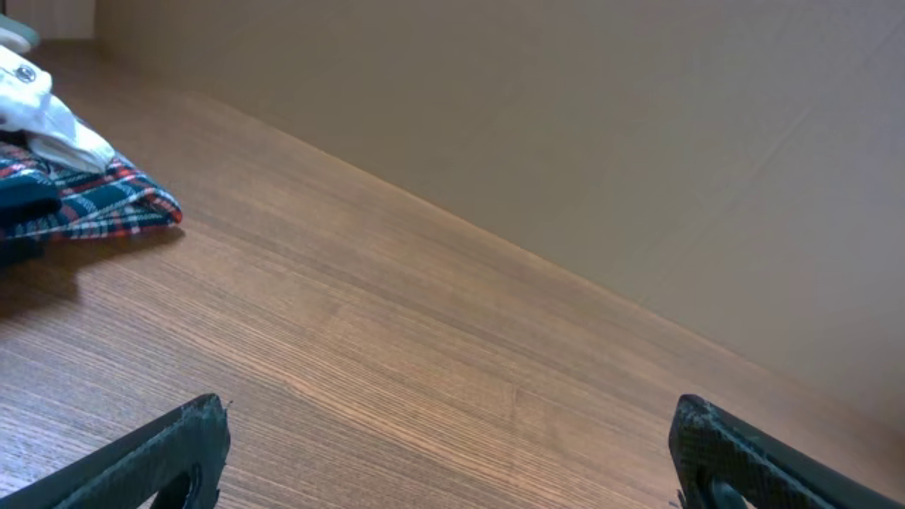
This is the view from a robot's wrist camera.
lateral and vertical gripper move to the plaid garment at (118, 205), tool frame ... Left by 9.2 in; down by 1.4 in.
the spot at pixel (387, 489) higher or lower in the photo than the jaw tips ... Lower.
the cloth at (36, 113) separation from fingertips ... 12.6 in.
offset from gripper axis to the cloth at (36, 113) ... Left by 9.6 in; up by 1.2 in.
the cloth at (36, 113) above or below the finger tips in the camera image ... Above.
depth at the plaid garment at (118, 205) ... 12.5 in.
